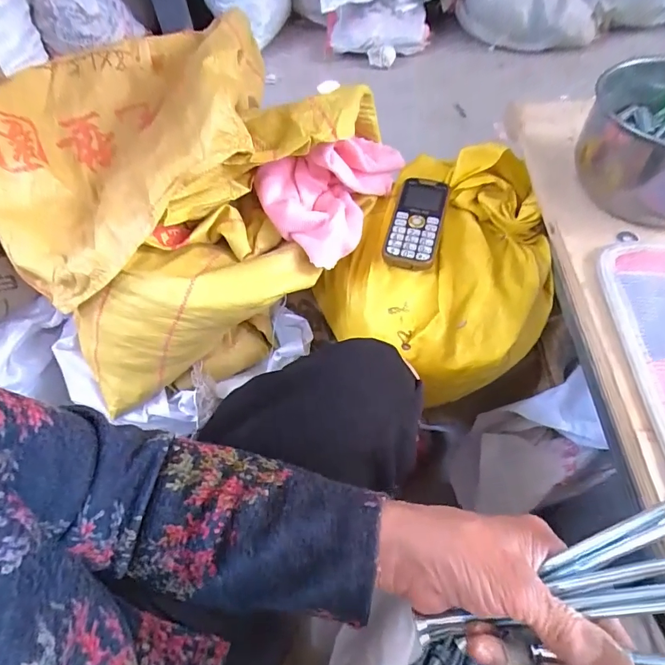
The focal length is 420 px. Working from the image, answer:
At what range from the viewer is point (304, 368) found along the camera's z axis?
14.99 inches

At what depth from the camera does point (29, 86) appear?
0.47 metres

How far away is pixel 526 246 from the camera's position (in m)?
0.54

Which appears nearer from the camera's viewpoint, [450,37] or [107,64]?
[107,64]

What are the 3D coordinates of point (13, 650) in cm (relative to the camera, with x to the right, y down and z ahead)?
(-13.6, 13.6, 18.2)

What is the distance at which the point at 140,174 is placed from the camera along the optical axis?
403 mm

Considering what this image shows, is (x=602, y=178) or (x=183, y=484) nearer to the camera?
(x=183, y=484)

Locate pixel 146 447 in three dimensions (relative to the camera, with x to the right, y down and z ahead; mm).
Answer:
(-132, 82, 301)

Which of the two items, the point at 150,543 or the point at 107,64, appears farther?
the point at 107,64

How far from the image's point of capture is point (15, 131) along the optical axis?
0.42m

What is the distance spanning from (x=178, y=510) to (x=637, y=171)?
505 mm

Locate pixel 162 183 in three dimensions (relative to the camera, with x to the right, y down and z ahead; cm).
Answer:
(-15.2, -13.4, 37.8)

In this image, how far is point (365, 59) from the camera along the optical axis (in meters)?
1.72

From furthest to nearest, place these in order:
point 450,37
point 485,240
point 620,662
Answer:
point 450,37 → point 485,240 → point 620,662

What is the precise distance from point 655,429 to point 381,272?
286 mm

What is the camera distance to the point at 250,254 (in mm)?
472

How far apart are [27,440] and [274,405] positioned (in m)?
0.19

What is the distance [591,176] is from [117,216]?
48.5 centimetres

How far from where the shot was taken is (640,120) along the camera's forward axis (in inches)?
18.37

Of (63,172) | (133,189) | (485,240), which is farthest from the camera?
(485,240)

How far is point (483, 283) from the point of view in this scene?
1.591 ft

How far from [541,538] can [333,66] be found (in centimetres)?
249.8

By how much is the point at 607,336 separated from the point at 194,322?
1.274 ft
